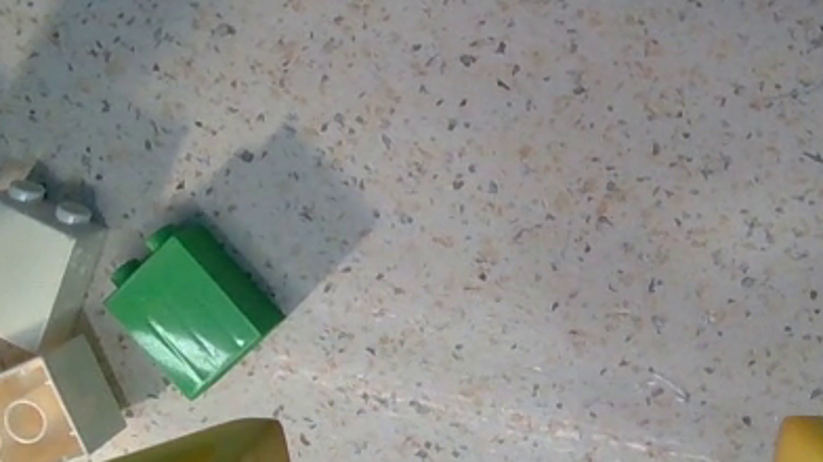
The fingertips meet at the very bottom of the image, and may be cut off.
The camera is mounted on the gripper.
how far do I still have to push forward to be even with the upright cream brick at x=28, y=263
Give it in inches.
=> around 5.0 inches
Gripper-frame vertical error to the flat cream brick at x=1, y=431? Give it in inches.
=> down by 4.1 inches
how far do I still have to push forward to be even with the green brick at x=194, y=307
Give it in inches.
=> around 4.7 inches
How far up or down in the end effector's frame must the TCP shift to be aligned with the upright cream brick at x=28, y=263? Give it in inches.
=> down by 2.3 inches
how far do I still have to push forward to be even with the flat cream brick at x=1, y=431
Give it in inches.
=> around 4.2 inches
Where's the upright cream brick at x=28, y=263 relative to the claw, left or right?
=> left
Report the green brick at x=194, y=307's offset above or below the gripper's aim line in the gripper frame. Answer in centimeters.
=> down by 6.8 centimeters
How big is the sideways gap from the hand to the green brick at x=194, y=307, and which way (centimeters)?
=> left by 9.3 centimeters
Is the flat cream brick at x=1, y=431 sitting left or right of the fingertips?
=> left
